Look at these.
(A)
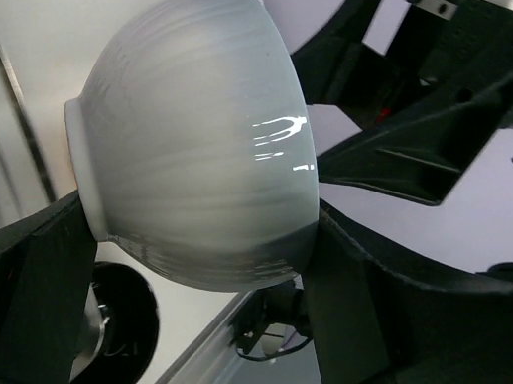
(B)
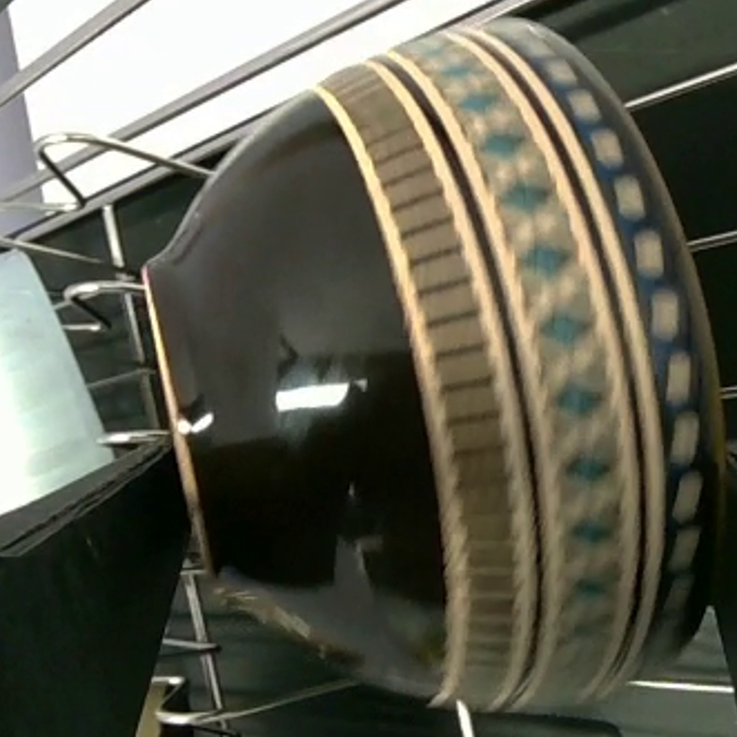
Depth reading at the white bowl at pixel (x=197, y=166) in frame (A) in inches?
4.2 inches.
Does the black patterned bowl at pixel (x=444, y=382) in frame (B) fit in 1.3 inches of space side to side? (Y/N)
N.
